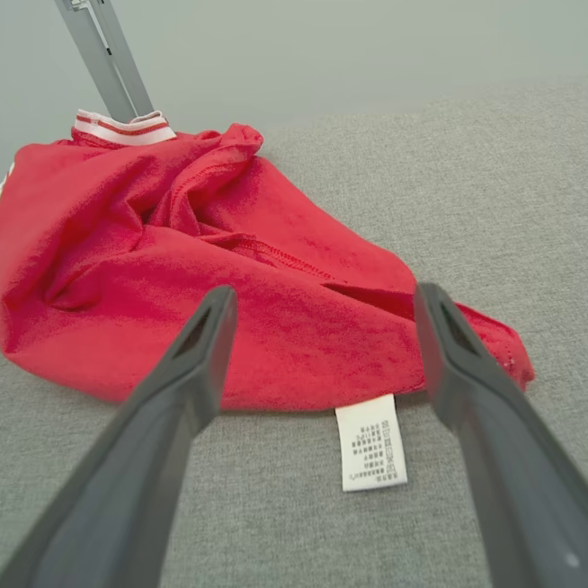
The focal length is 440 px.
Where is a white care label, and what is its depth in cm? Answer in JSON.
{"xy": [366, 420], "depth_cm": 18.2}
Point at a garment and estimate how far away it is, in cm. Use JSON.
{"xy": [138, 213], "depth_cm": 25.2}
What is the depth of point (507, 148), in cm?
32.8
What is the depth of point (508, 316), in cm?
21.3
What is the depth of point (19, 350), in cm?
21.2
